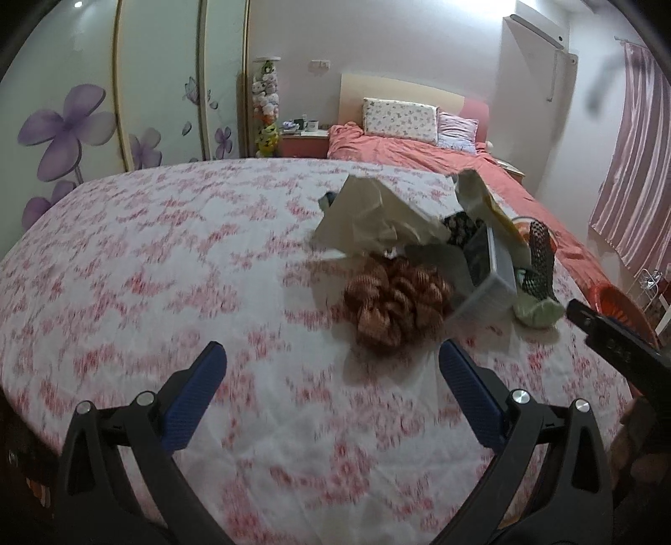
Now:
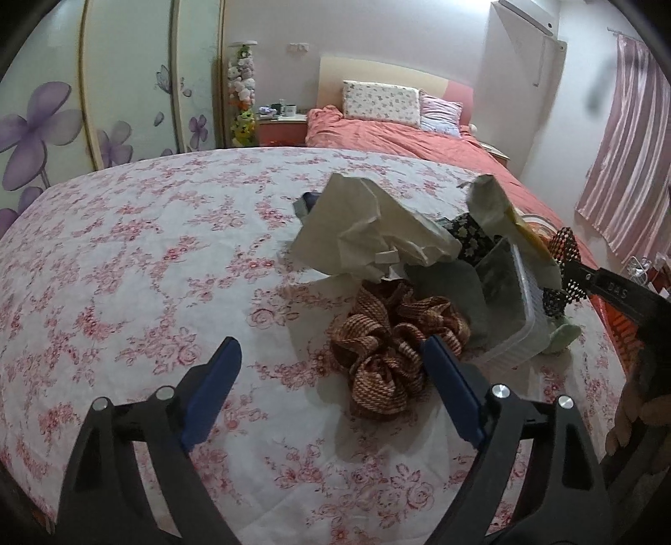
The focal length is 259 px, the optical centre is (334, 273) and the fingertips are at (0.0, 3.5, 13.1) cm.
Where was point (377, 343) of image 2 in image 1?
[378, 294]
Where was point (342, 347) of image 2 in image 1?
[351, 295]
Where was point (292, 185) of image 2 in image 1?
[316, 189]
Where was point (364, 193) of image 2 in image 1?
[371, 188]
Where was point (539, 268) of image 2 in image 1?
[513, 249]
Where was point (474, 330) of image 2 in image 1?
[457, 293]
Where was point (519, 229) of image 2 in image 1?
[496, 214]
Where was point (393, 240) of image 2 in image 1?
[393, 223]
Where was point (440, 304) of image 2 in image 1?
[428, 270]
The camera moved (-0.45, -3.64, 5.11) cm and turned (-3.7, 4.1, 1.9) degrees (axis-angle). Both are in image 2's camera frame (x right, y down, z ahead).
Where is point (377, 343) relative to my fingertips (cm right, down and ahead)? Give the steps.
In image 1: (378, 294)
Lens distortion: small
Without the rotation = (378, 294) rotated by (3.7, -4.1, -1.9) degrees = (359, 276)
Shift in y = 276 - 343 = -67 px
Pixels from centre = 276 - 273 = 3 px
Depth = (focal length * move down - pixels from centre * move ahead) / shift = (259 * (-3.64) - 3 * 5.11) / (-67) = (-942.76 - 15.33) / (-67) = -958.09 / (-67) = 14.3 cm
Right of the camera ~ 2.5 cm
Down from the camera ~ 4.0 cm
Offset = (right, down, depth) - fingertips = (2.5, 4.0, 14.3) - (0.0, 3.5, 13.1) = (2.5, 0.5, 1.2) cm
Is that point where the fingertips would close? maybe
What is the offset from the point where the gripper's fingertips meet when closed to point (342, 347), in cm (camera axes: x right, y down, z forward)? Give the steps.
In image 1: (351, 295)
Lens distortion: small
Without the rotation = (351, 295) rotated by (3.7, -4.1, -1.9) degrees = (333, 278)
Shift in y = 278 - 347 = -69 px
Pixels from centre = 278 - 273 = 5 px
Depth = (focal length * move down - pixels from centre * move ahead) / shift = (259 * (-3.64) - 5 * 5.11) / (-69) = (-942.76 - 25.55) / (-69) = -968.31 / (-69) = 14.0 cm
Right of the camera = (x - centre x) * depth / focal length = (342 - 334) * 14.0 / 259 = 0.4 cm
Down from the camera = (y - centre y) * depth / focal length = (347 - 273) * 14.0 / 259 = 4.0 cm
Offset = (right, down, depth) - fingertips = (0.4, 4.0, 14.0) - (0.0, 3.5, 13.1) = (0.4, 0.5, 0.9) cm
Is that point where the fingertips would close? maybe
